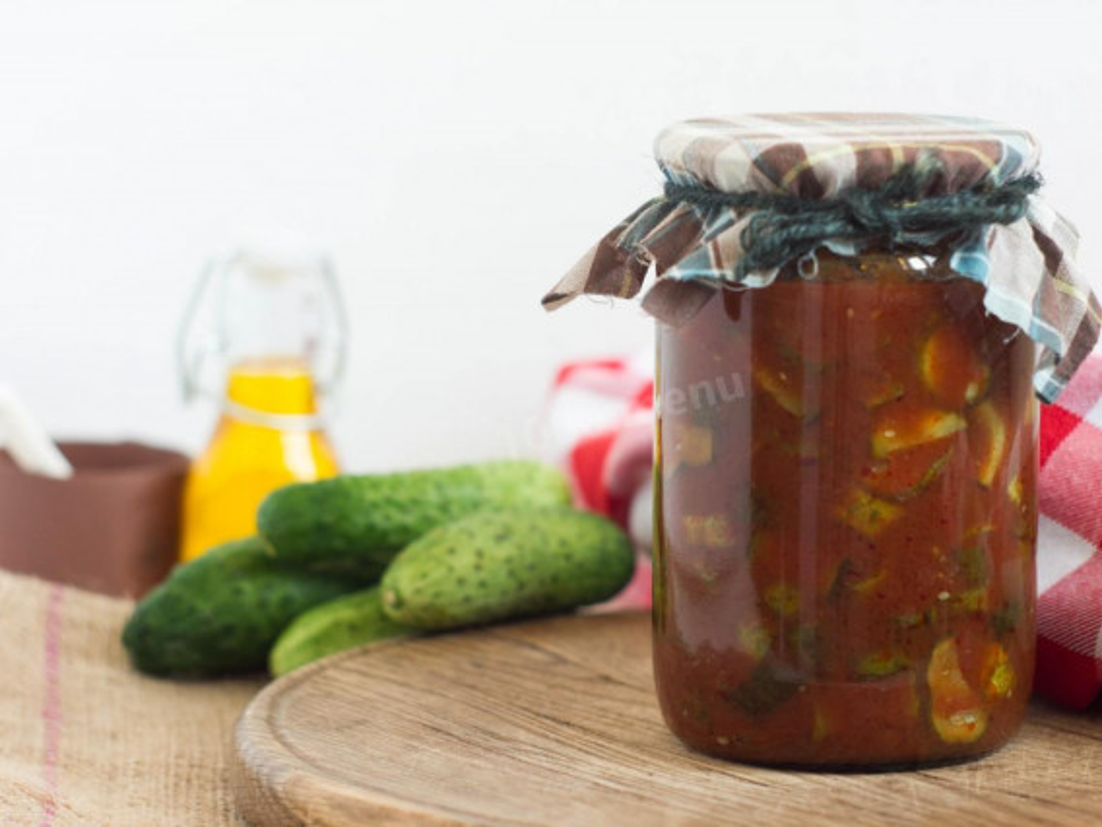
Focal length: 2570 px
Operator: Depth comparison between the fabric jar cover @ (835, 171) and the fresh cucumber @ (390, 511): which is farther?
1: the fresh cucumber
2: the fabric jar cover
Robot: 1: the fresh cucumber
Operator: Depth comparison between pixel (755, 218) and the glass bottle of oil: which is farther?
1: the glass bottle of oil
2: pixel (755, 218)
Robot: 1: the glass bottle of oil
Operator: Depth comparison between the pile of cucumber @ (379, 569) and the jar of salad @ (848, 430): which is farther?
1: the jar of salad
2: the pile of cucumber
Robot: 2: the pile of cucumber
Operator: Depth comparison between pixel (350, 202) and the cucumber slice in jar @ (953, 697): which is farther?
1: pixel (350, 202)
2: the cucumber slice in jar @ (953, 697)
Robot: 1: pixel (350, 202)
